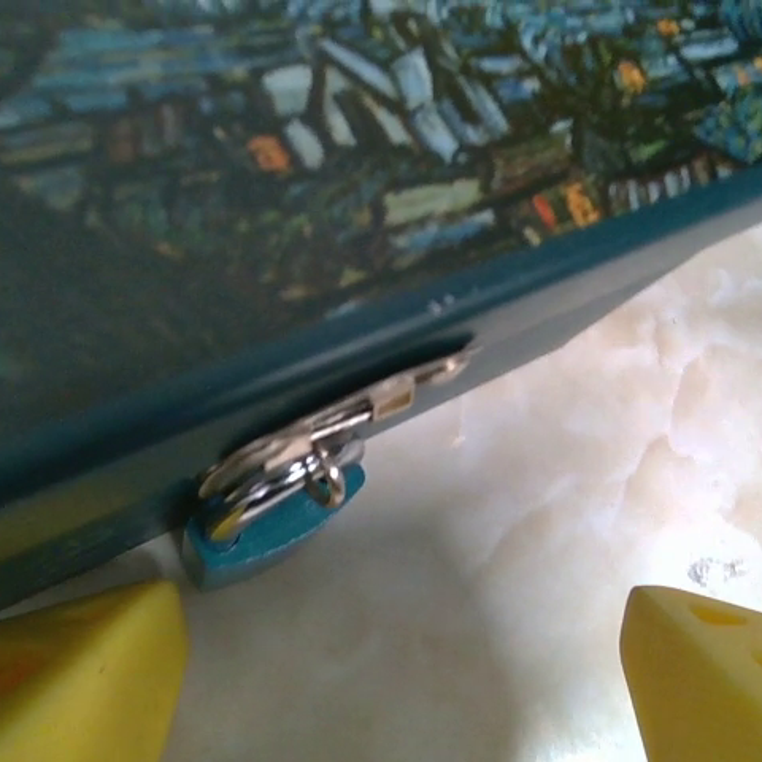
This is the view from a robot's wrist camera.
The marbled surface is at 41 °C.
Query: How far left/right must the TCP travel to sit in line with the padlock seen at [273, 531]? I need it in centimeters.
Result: 1.8 cm to the left
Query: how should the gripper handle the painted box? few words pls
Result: Hold it steady, avoid scratching the artwork
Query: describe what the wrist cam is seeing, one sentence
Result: A dark teal box with a painted scene on top and a small teal padlock on its metal latch sits on a pale marbled surface, with two yellow gripper fingers at the bottom of the frame.
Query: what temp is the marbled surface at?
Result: 41 °C
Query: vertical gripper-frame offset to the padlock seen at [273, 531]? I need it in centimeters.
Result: 1.6 cm up
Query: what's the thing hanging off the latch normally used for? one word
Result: Locking
